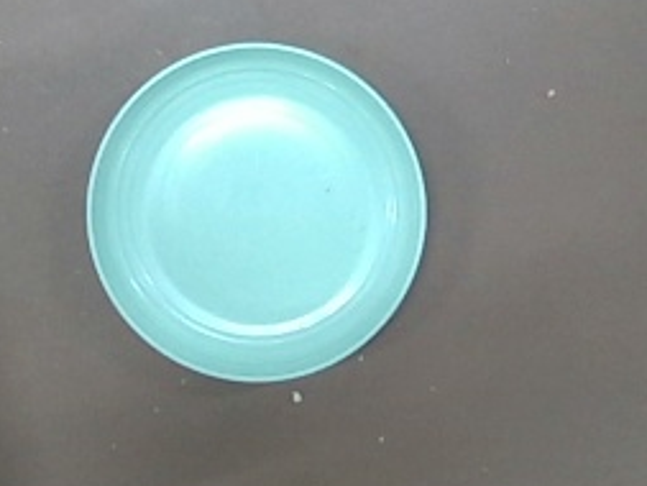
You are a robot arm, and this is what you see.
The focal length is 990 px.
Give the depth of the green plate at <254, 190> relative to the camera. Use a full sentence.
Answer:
The green plate at <254, 190> sits 597 millimetres from the camera.
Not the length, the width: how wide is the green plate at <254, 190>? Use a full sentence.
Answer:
For the green plate at <254, 190>, the width is 199 millimetres.
